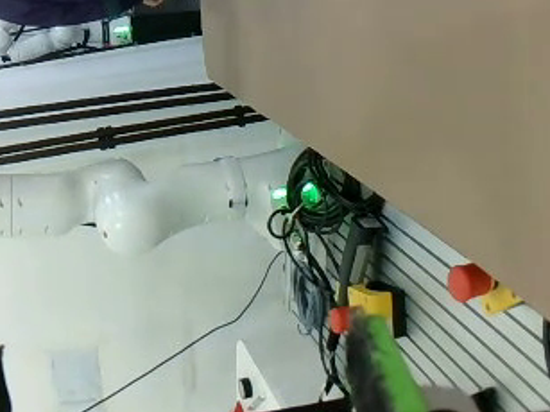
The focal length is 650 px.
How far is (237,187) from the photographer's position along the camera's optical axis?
3.619 feet

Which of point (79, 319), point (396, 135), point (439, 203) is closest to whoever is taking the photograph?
point (439, 203)

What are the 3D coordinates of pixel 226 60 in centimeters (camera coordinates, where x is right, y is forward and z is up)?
(-8.1, 108.8, 25.1)

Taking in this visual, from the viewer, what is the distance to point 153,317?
2243 mm

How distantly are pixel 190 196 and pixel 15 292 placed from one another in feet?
4.058

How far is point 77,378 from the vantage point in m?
2.221

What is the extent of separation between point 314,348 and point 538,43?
1.020 m

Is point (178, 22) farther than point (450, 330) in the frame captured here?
Yes

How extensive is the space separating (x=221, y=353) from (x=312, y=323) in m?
1.207

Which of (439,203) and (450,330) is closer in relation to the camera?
(439,203)

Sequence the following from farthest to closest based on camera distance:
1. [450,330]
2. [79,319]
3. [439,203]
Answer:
1. [79,319]
2. [450,330]
3. [439,203]

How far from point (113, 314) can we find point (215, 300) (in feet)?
1.221

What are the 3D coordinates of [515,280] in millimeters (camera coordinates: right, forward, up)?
(190, 485, -59)

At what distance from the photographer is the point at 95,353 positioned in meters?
2.212

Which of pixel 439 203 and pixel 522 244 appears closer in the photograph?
pixel 522 244

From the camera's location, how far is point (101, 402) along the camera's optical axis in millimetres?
2261

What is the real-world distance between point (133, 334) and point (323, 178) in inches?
55.81

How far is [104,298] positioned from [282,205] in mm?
1235

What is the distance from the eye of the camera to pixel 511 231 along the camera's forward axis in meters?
0.483

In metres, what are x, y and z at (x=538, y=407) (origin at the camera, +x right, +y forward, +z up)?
(0.298, 0.660, -0.225)

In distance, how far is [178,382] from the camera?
7.737 ft

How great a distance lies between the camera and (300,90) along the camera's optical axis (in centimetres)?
82.6

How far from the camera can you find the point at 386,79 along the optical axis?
2.041ft
